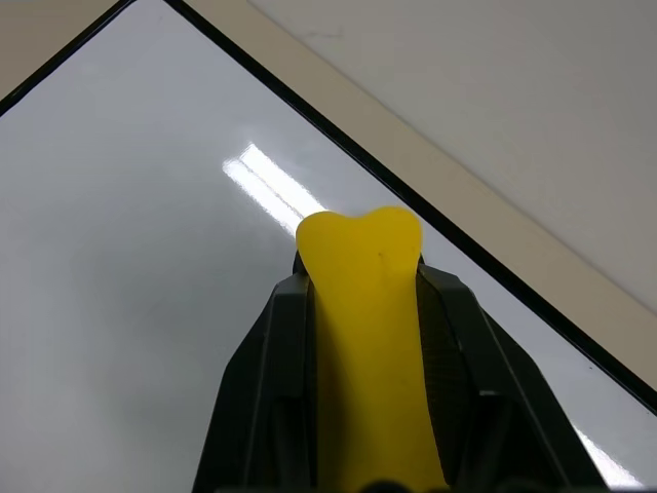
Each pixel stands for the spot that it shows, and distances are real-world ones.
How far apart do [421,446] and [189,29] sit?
0.516ft

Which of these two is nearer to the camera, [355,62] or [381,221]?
[381,221]

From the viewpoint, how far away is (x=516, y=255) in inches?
4.95

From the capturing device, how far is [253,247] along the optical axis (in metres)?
0.130

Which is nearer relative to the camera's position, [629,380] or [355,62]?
[629,380]

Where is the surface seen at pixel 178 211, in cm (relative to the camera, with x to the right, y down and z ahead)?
(-4.9, -1.2, 13.5)

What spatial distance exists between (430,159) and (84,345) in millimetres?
128

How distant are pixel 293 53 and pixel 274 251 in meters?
0.078

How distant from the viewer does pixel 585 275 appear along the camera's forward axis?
124mm

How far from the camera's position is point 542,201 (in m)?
0.136

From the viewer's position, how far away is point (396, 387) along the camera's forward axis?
84mm

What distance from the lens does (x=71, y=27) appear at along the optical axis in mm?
152

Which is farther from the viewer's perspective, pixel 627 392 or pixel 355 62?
pixel 355 62

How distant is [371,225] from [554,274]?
66 millimetres

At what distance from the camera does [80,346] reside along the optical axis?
0.407 ft

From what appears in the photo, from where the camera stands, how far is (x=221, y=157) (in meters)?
0.138

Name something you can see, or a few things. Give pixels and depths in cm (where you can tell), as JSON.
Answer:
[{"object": "eraser", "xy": [370, 340], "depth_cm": 8.7}, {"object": "glossy board", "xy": [124, 205]}]

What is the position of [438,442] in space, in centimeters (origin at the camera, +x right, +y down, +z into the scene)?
(2.2, 3.7, 7.5)
